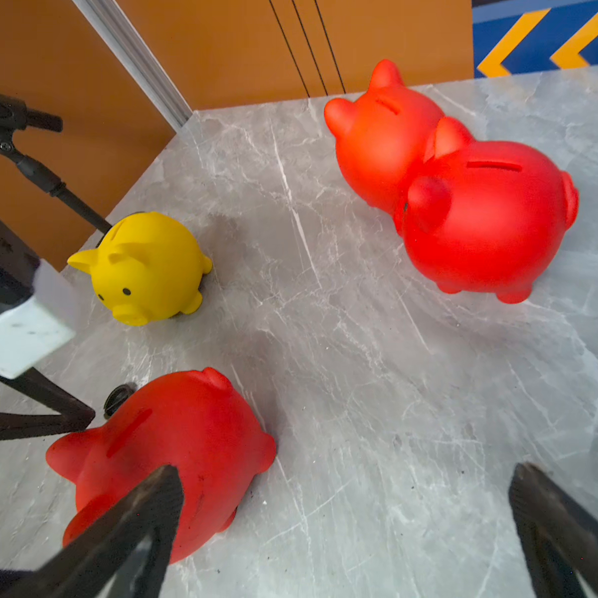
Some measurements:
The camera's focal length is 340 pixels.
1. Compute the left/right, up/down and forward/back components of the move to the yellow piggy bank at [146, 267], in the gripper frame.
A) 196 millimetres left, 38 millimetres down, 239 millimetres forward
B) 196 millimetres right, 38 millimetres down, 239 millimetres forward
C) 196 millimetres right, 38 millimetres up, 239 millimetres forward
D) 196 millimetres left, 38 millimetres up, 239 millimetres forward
A)
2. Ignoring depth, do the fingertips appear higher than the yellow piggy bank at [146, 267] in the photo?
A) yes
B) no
B)
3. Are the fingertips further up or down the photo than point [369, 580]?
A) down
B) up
B)
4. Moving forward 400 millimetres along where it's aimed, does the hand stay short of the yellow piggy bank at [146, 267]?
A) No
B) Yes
A)
